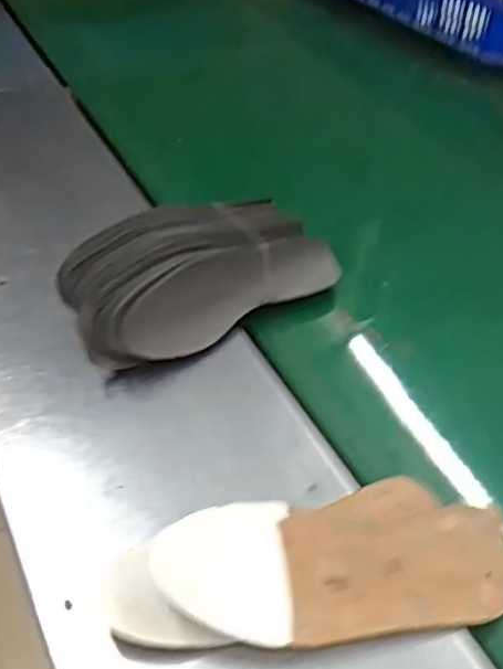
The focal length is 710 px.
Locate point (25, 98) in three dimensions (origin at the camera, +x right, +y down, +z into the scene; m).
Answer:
(-0.329, -0.348, 1.066)

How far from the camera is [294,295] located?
72.6 cm

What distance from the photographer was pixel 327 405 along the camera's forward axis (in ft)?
2.129

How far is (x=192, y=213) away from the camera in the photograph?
719 mm

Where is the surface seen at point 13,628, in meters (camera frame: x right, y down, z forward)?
(-0.423, 0.528, 1.329)

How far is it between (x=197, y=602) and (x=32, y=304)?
1.223 feet

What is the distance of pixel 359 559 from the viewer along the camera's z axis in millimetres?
500

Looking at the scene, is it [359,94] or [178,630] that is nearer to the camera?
[178,630]

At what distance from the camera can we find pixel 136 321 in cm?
62.6

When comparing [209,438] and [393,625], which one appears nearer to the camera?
[393,625]

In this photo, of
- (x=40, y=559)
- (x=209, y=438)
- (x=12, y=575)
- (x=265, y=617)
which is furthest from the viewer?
(x=12, y=575)

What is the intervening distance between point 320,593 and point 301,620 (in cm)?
2.2

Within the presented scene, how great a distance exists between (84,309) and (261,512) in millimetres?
263

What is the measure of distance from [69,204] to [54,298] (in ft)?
0.614

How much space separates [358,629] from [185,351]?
289 mm

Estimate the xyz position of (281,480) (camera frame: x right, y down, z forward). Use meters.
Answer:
(0.025, 0.117, 0.571)

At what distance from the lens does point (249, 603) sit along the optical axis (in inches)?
18.61

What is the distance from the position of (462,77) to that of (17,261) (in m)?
0.859

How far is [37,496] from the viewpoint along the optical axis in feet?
1.885

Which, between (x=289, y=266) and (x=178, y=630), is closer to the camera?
(x=178, y=630)

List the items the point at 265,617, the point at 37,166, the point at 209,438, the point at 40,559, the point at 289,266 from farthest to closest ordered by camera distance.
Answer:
the point at 37,166 > the point at 289,266 > the point at 209,438 > the point at 40,559 > the point at 265,617

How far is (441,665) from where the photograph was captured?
476mm

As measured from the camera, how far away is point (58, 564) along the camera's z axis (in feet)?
1.738
